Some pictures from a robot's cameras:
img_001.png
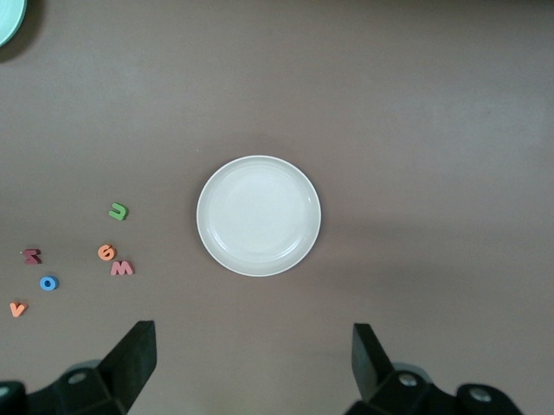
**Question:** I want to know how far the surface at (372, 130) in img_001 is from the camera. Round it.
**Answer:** 0.54 meters

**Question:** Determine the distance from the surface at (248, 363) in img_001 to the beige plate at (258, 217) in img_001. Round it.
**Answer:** 0.28 meters

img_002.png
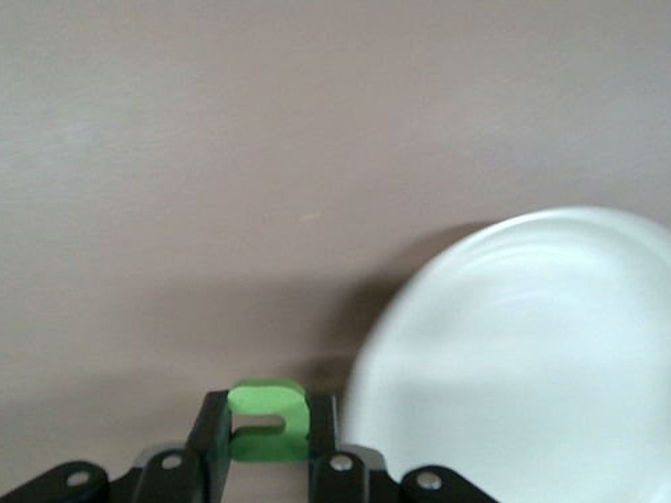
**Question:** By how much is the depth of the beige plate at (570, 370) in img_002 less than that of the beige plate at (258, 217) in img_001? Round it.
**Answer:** 0.30 meters

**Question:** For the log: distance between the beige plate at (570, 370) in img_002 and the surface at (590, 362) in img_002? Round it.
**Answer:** 0.01 meters

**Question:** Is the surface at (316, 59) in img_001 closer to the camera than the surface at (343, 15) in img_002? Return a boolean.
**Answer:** false

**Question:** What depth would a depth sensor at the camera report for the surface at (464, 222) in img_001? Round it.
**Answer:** 0.58 meters

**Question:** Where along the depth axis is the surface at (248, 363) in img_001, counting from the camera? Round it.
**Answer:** 0.61 meters

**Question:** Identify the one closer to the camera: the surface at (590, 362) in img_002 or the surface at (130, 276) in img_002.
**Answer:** the surface at (130, 276) in img_002

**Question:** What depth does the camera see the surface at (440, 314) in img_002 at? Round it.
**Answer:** 0.23 meters

